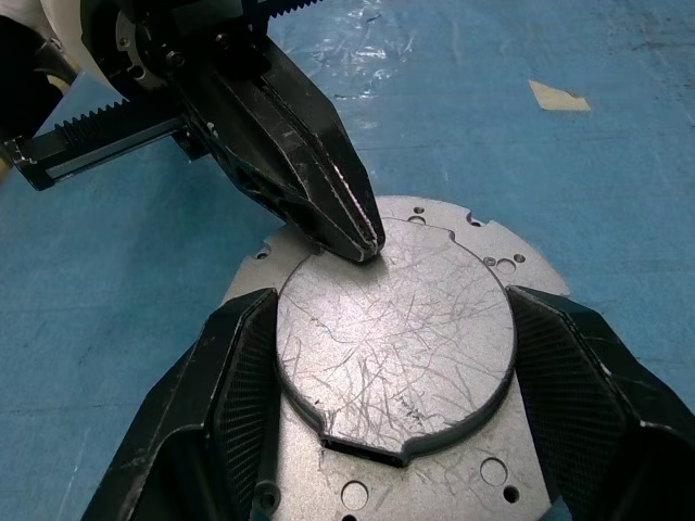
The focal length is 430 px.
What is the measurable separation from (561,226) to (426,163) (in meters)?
0.060

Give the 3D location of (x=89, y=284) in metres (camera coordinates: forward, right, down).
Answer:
(0.157, -0.094, 0.008)

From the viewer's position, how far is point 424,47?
0.770 ft

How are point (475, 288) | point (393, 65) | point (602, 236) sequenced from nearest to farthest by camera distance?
1. point (475, 288)
2. point (602, 236)
3. point (393, 65)

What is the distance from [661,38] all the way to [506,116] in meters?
0.108

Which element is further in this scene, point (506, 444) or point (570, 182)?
point (570, 182)

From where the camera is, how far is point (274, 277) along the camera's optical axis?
10.7cm

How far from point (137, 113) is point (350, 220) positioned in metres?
0.073

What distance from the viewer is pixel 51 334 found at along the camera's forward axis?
0.477ft

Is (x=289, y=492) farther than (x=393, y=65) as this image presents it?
No

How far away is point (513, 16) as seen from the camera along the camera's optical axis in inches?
9.63

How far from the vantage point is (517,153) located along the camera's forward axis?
18.5cm

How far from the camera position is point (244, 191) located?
0.110m

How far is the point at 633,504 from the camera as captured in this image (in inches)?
2.44

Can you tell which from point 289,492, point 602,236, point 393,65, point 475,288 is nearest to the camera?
point 289,492

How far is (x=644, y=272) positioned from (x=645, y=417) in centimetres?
11.3

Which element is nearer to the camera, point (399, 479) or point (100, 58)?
point (399, 479)

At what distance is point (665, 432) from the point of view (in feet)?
0.185

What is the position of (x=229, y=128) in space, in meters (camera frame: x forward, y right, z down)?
(0.103, -0.028, -0.032)

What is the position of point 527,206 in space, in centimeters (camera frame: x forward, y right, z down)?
(16.8, 7.2, -2.2)

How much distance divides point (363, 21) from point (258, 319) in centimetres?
23.0

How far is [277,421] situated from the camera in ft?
0.283
